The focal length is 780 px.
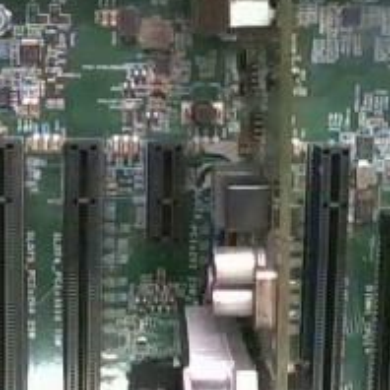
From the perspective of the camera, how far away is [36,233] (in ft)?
0.65

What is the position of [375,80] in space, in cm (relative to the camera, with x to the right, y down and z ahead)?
(4.6, -3.0, 19.8)

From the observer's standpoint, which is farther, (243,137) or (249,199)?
(243,137)

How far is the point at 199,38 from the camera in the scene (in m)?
0.19

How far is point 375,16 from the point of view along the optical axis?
0.20 m

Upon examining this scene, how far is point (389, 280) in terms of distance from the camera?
0.20 meters

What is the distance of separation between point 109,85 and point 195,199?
0.04 meters

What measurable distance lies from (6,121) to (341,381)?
110 mm

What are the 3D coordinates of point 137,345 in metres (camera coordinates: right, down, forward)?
(-0.015, 0.039, 0.203)

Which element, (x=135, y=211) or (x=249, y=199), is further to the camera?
(x=135, y=211)

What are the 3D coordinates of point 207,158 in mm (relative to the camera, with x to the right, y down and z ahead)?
(3, -9, 198)

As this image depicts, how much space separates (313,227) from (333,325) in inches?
1.03

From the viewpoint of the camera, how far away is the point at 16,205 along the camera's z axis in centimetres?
19.5

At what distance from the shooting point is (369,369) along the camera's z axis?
208 mm

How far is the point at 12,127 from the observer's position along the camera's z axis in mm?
194

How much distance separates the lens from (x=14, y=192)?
19.4 cm

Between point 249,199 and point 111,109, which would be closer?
point 249,199

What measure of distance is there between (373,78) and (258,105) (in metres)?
0.03

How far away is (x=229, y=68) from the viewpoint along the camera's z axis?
0.641ft

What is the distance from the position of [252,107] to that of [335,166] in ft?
0.08
